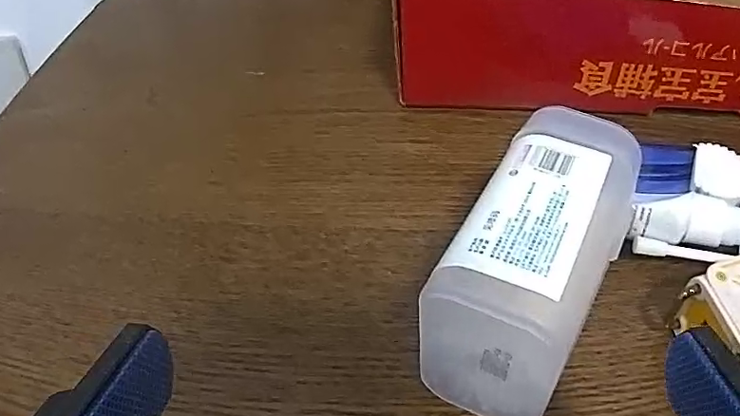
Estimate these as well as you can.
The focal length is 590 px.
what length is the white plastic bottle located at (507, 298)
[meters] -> 0.096 meters
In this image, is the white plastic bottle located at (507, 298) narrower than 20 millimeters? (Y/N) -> N
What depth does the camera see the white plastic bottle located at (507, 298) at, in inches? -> 5.1 inches
